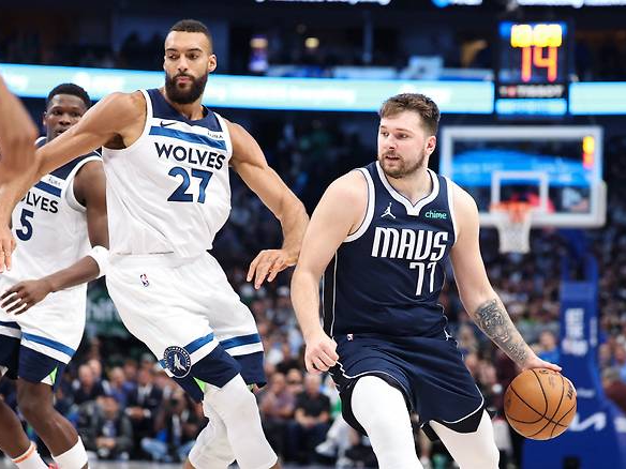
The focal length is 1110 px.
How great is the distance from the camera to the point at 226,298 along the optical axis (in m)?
5.68

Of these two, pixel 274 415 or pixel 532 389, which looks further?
pixel 274 415

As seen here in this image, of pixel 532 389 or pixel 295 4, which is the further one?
pixel 295 4

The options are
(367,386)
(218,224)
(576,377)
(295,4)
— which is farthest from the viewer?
(295,4)

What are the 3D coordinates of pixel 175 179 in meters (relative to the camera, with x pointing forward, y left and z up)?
(5.59, 0.69, 0.28)

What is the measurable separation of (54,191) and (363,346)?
2.30 m

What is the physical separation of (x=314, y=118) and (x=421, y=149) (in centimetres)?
1837

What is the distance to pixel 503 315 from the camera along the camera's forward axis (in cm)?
561

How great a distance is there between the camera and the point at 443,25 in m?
27.0

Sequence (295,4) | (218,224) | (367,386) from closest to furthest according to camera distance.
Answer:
(367,386) < (218,224) < (295,4)

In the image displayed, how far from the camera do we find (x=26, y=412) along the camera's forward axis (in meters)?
6.41

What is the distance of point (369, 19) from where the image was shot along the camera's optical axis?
25986mm

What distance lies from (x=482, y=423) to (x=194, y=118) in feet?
6.97

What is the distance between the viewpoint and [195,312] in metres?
5.57

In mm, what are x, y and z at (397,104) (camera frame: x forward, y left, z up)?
(5344, -404, 625)

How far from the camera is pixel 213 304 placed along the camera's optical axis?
5648 mm

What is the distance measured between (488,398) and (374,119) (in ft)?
46.2

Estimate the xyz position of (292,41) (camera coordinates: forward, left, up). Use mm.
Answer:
(27453, 515, 4767)

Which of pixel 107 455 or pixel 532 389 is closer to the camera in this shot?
pixel 532 389

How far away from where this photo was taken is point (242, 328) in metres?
5.71

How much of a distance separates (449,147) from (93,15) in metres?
14.3

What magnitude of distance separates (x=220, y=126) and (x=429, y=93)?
16420mm

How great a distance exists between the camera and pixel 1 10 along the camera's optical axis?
2681cm
